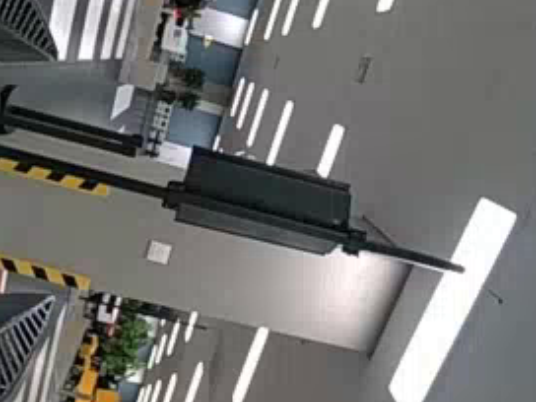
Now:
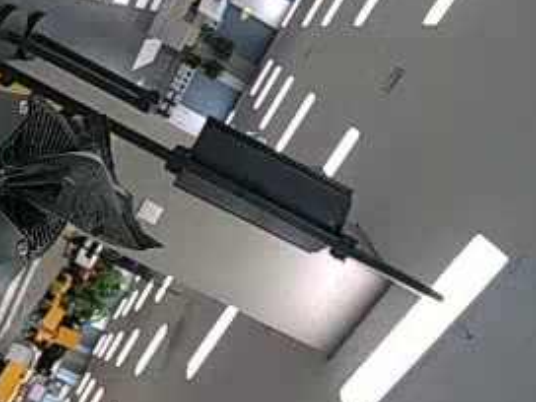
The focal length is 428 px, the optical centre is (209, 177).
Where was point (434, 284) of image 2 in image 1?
[453, 257]
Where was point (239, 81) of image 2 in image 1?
[217, 106]
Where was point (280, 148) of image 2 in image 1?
[271, 161]
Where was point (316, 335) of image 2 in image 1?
[351, 337]
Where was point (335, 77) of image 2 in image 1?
[308, 81]
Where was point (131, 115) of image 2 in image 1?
[119, 162]
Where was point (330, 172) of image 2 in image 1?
[324, 172]
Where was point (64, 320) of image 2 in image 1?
[98, 382]
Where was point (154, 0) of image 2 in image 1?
[118, 49]
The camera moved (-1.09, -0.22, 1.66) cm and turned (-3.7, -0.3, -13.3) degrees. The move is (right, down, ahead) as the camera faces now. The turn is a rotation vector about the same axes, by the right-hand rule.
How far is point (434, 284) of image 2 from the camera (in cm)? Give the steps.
In image 1: (453, 257)
Lens distortion: small
Without the rotation = (453, 257) rotated by (3.7, 0.3, 13.3) degrees = (431, 283)
Shift in x = 431 - 434 = -3 px, too small to triangulate
Depth by eye ≈ 224.7 cm
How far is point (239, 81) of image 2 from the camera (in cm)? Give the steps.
In image 1: (217, 106)
Lens distortion: small
Without the rotation = (217, 106) rotated by (3.7, 0.3, 13.3) degrees = (239, 82)
Shift in y = 82 - 81 = 1 px, too small to triangulate
Depth by eye ≈ 1149.2 cm
